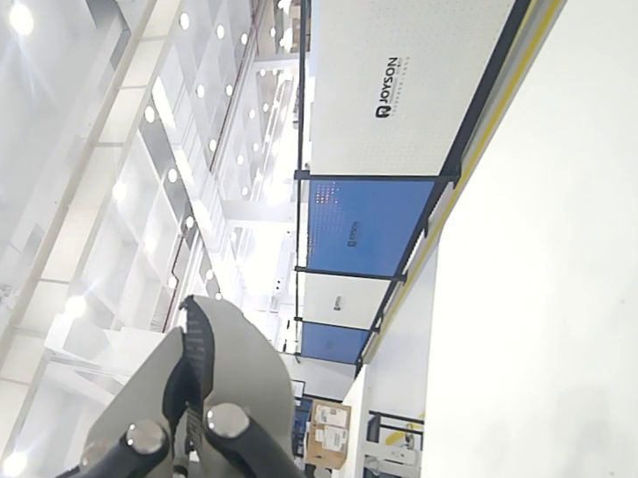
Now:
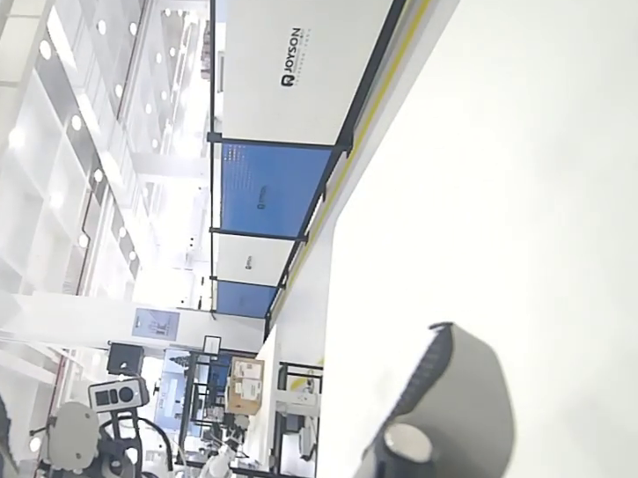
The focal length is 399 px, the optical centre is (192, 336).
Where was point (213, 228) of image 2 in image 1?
[299, 267]
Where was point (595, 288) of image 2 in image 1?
out of view
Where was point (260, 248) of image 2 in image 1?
[350, 288]
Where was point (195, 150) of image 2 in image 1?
[285, 195]
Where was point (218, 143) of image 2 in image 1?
[306, 181]
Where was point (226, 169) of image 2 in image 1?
[314, 207]
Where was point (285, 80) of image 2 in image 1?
[380, 111]
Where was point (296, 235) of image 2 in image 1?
[392, 274]
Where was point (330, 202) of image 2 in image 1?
[433, 238]
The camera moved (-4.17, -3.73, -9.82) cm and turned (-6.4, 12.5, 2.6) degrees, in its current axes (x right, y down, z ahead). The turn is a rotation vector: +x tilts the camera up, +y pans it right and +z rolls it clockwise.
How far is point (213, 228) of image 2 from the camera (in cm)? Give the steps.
In image 1: (299, 267)
Lens distortion: small
Without the rotation = (299, 267) rotated by (6.4, -12.5, -2.6) degrees = (207, 220)
Shift in y = 220 - 228 = -8 px, too small to triangulate
Depth by eye ~ 406.9 cm
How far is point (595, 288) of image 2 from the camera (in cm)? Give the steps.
In image 1: out of view, so can't triangulate
Depth by eye ~ 20.2 cm
